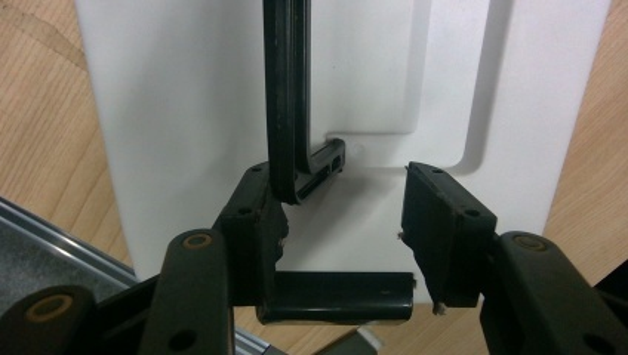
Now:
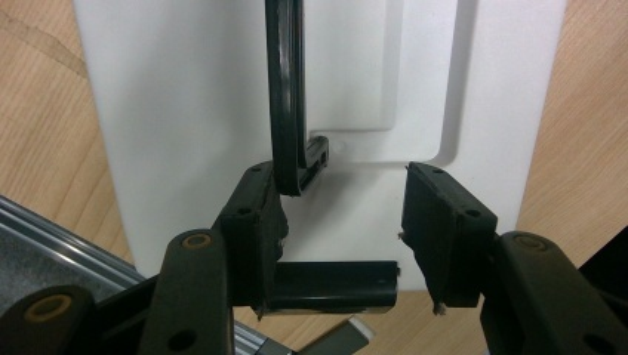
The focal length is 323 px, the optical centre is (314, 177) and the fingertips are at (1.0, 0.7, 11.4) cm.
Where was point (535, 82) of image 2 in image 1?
[572, 83]
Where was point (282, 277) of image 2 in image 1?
[285, 286]
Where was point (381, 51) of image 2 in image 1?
[406, 49]
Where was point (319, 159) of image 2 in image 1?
[331, 163]
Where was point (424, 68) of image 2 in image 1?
[451, 68]
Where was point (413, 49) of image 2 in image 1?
[440, 47]
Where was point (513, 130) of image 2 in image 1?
[544, 136]
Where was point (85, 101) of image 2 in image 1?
[84, 95]
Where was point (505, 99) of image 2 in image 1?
[538, 102]
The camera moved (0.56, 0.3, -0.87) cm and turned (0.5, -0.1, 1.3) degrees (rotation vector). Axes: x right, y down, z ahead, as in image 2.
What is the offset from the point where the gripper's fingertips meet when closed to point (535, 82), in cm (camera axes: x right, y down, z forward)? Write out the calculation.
Match in image 1: (572, 83)
Lens distortion: small
With the camera's turn undone = (572, 83) rotated by (-0.5, 0.1, -1.3) degrees = (570, 80)
Disparity in x = 570 − 535 = 35 px
Pixels from centre = 570 − 314 = 256 px
Depth = (focal length × move right − pixels from centre × move ahead) ÷ disparity = (323 × 0.56 − 256 × (-0.87)) ÷ 35 = (180.88 − (-222.72)) ÷ 35 = 403.6 ÷ 35 = 11.5 cm
Right of the camera ≈ 8.0 cm
Down from the camera ≈ -3.5 cm
From the fingertips = (right, down, depth) − fingertips = (8.0, -3.5, 11.5) − (1.0, 0.7, 11.4) = (7.0, -4.2, 0.1) cm
Between the fingers? no
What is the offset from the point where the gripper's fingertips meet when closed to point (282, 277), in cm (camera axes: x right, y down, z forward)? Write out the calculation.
Match in image 1: (285, 286)
Lens distortion: small
With the camera's turn undone = (285, 286) rotated by (-0.5, 0.1, -1.3) degrees = (288, 290)
Disparity in y = 290 − 277 = 13 px
Pixels from centre = 290 − 177 = 113 px
Depth = (focal length × move down − pixels from centre × move ahead) ÷ disparity = (323 × 0.3 − 113 × (-0.87)) ÷ 13 = (96.9 − (-98.31)) ÷ 13 = 195.21 ÷ 13 = 15.0 cm
Right of the camera = (x − centre x) × depth ÷ focal length = (282 − 314) × 15.0 ÷ 323 = -1.5 cm
Down from the camera = (y − centre y) × depth ÷ focal length = (277 − 177) × 15.0 ÷ 323 = 4.6 cm
From the fingertips = (right, down, depth) − fingertips = (-1.5, 4.6, 15.0) − (1.0, 0.7, 11.4) = (-2.5, 3.9, 3.6) cm
Between the fingers? no
